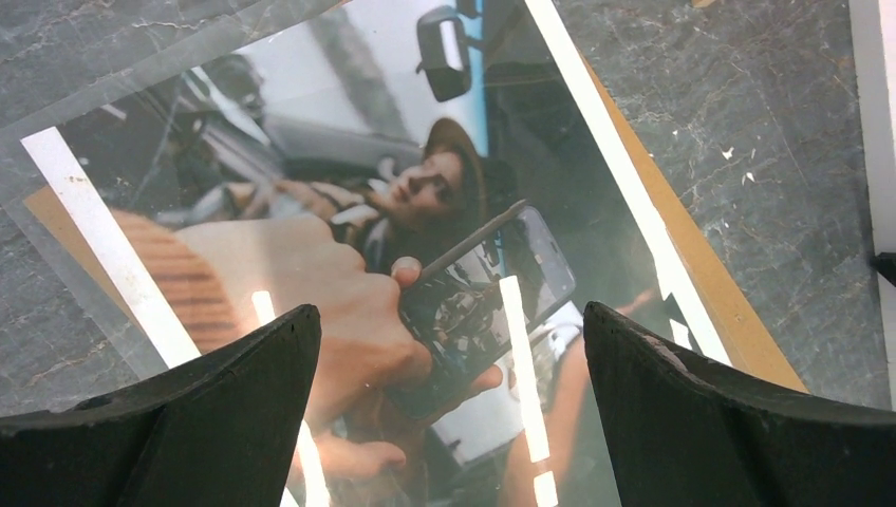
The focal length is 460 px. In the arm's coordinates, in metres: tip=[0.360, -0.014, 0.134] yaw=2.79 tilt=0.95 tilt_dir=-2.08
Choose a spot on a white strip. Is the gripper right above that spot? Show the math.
White strip: pixel (44, 145)
Where the gripper would land: (408, 298)
Gap right in the image ≈ -0.184 m
Gap up in the image ≈ 0.081 m
Image right, in the arm's axes = (cos(yaw), sin(yaw)) = (cos(2.79), sin(2.79)) = (-0.939, 0.344)
Image up, in the arm's axes = (-sin(yaw), cos(yaw)) = (-0.344, -0.939)
Move = gap right × image right + gap up × image up = -0.184 × (-0.939, 0.344) + 0.081 × (-0.344, -0.939) = (0.145, -0.139) m
New position = tip + move = (0.360, -0.014) + (0.145, -0.139) = (0.505, -0.153) m
Distance to move = √(0.145² + (-0.139)²) = 0.201 m
Lined up (within 0.02 m)? 0.201 ≥ 0.02, so no
